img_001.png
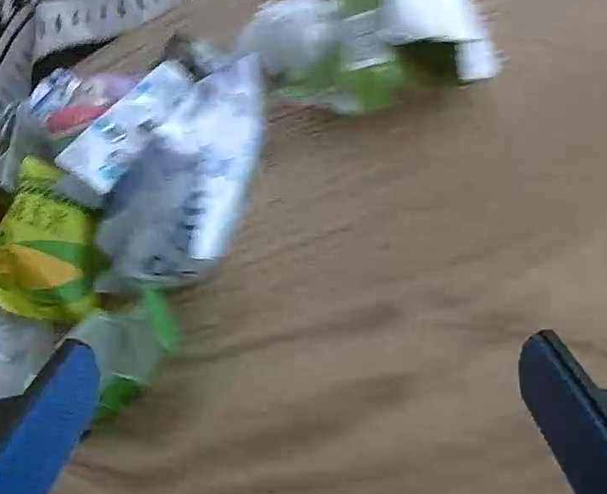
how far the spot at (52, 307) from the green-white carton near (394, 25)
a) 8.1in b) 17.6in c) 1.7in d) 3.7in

a) 8.1in

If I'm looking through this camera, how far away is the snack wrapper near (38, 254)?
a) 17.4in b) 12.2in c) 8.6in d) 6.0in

c) 8.6in

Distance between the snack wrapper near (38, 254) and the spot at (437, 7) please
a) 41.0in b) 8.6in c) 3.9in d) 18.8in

b) 8.6in

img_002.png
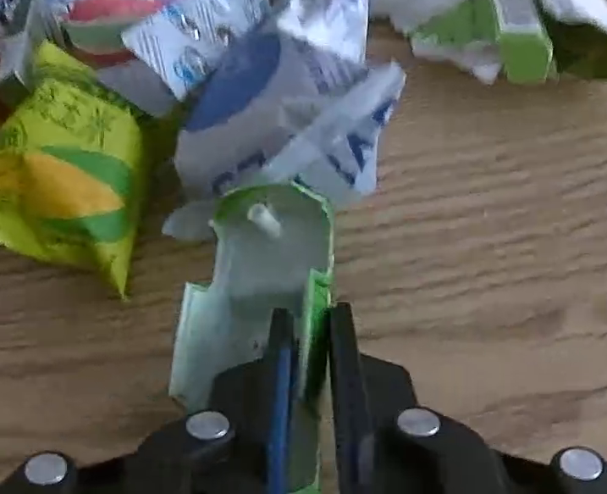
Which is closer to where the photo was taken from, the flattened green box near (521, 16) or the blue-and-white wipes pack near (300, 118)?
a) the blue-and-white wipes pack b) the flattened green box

a) the blue-and-white wipes pack

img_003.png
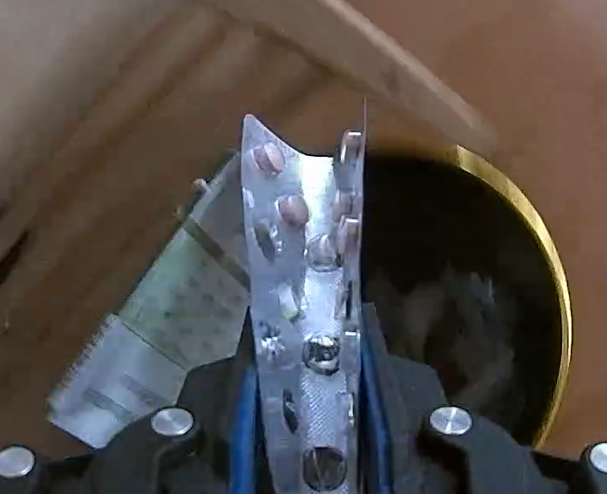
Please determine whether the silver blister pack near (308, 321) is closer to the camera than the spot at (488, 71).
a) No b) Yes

b) Yes

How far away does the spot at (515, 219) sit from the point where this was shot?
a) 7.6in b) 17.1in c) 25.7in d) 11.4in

d) 11.4in

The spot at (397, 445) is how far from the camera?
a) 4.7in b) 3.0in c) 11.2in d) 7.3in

b) 3.0in

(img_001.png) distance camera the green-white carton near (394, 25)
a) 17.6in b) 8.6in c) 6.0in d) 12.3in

b) 8.6in

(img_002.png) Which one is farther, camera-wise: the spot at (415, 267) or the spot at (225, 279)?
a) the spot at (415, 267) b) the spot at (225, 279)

a) the spot at (415, 267)

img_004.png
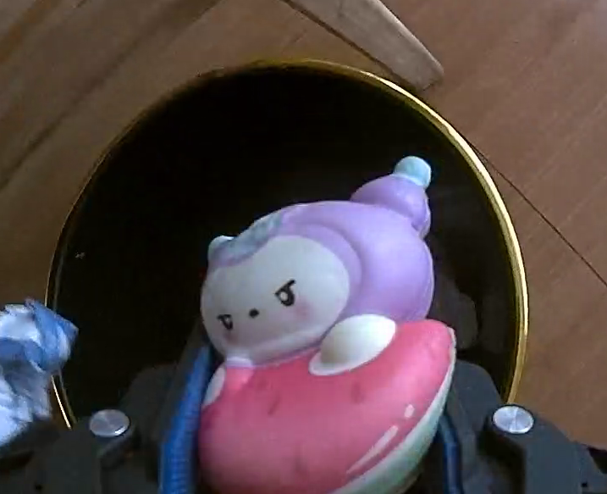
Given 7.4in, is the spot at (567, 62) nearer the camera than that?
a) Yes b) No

b) No

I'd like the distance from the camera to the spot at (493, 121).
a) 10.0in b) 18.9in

b) 18.9in

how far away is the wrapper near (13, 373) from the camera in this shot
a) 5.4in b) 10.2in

a) 5.4in

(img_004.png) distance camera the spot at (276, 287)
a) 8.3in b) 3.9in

b) 3.9in

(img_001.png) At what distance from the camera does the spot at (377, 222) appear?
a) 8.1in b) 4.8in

a) 8.1in

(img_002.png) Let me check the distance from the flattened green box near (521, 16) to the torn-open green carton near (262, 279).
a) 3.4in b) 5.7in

b) 5.7in

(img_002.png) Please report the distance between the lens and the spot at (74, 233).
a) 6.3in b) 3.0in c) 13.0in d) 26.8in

a) 6.3in

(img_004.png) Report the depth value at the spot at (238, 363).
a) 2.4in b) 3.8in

b) 3.8in

